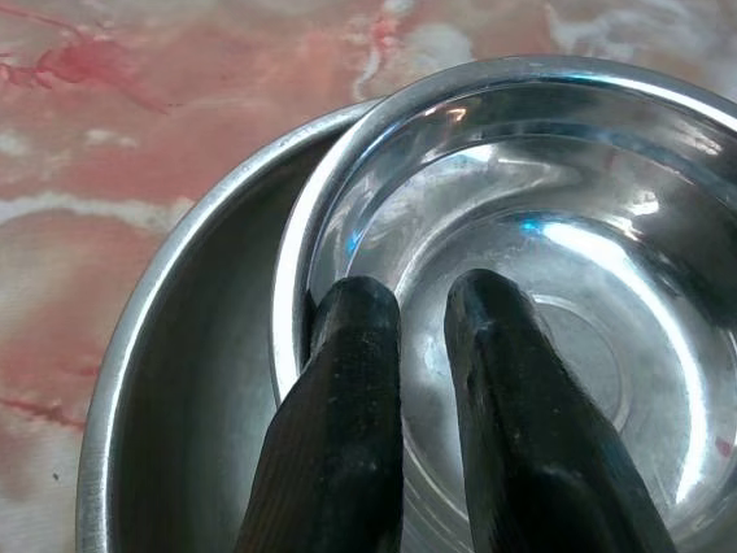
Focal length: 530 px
How far from the camera would you say the spot at (504, 138) is (mm)? Digits only.

152

How far is the spot at (622, 292) located from the spot at (131, 86) (mm)? Digits only.

183

Does the spot at (33, 548) lie farther from the camera than the spot at (622, 292)? True or false?

False.

how far is it the spot at (653, 439) to the spot at (463, 279)
Measure in mm. Digits only.

84

distance camera the spot at (653, 439)
Measure in mm. Digits only.

140

does the spot at (131, 86) sit further than 140 mm away from the lens
True or false?

True.

how far away is the spot at (616, 74) from the spot at (33, 548)
Measure in mm. Digits only.

188

From the camera, how far is the spot at (616, 74) (mm)? Digits only.

140

